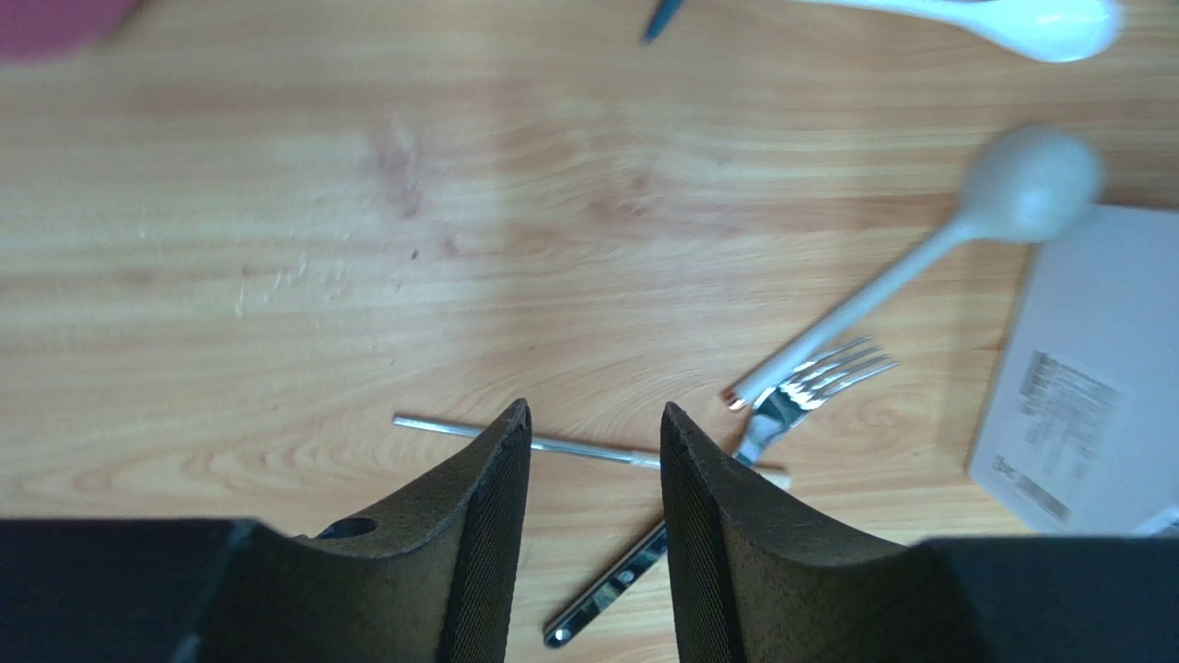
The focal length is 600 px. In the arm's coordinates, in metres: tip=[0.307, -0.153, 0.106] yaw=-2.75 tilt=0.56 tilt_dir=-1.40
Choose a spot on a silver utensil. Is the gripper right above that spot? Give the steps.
Silver utensil: pixel (632, 457)
Spot straight below the gripper: (562, 301)
Gap right in the image ~ 0.030 m
Gap up in the image ~ -0.073 m
Image right, in the arm's axes = (cos(yaw), sin(yaw)) = (cos(-2.75), sin(-2.75)) = (-0.924, -0.382)
Image up, in the arm's axes = (-sin(yaw), cos(yaw)) = (0.382, -0.924)
Move = gap right * image right + gap up * image up = 0.030 * (-0.924, -0.382) + (-0.073) * (0.382, -0.924) = (-0.056, 0.056) m
New position = tip + move = (0.307, -0.153) + (-0.056, 0.056) = (0.251, -0.097) m
Length of the move = sqrt((-0.056)**2 + 0.056**2) = 0.079 m
Lined up (within 0.02 m)? 0.079 >= 0.02, so no
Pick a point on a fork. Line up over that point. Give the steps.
Fork: pixel (841, 366)
Spot straight below the gripper: (562, 301)
Gap right in the image ~ 0.128 m
Gap up in the image ~ -0.036 m
Image right, in the arm's axes = (cos(yaw), sin(yaw)) = (cos(-2.75), sin(-2.75)) = (-0.924, -0.382)
Image up, in the arm's axes = (-sin(yaw), cos(yaw)) = (0.382, -0.924)
Move = gap right * image right + gap up * image up = 0.128 * (-0.924, -0.382) + (-0.036) * (0.382, -0.924) = (-0.132, -0.016) m
New position = tip + move = (0.307, -0.153) + (-0.132, -0.016) = (0.175, -0.169) m
Length of the move = sqrt((-0.132)**2 + (-0.016)**2) = 0.133 m
Already lined up (within 0.02 m)? 0.133 >= 0.02, so no
